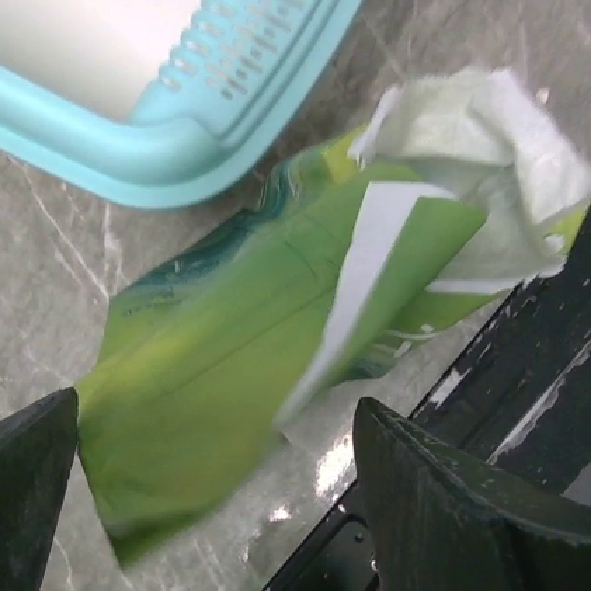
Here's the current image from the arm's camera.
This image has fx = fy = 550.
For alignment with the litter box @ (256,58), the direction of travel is right.
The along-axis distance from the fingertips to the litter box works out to 24.5 cm.
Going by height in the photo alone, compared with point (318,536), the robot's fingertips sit higher.
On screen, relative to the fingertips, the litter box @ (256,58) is higher.
